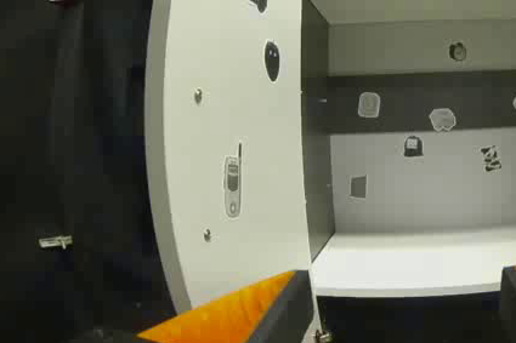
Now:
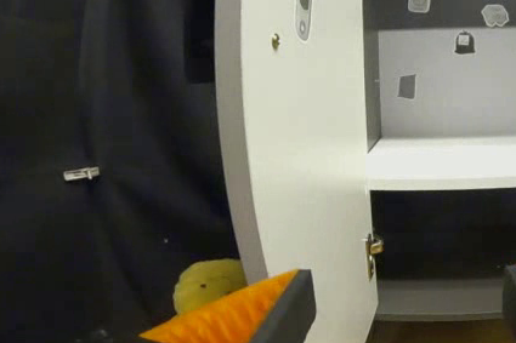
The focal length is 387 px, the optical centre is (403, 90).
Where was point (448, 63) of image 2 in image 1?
[397, 165]
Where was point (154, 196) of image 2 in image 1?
[124, 268]
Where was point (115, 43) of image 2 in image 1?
[84, 120]
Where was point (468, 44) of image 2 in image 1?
[416, 147]
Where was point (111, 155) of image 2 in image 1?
[81, 226]
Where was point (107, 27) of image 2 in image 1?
[76, 103]
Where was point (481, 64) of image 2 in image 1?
[429, 166]
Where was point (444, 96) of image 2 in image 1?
[395, 195]
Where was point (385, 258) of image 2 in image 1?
out of view
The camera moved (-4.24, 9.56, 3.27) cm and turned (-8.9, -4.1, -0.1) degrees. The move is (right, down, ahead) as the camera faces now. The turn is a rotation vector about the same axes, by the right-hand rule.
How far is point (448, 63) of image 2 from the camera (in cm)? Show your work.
Same point in image 1: (397, 165)
Lens distortion: too large to triangulate
Depth ≈ 67.0 cm
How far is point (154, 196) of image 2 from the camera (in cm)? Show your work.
Same point in image 1: (124, 268)
Lens distortion: too large to triangulate
Depth ≈ 76.5 cm
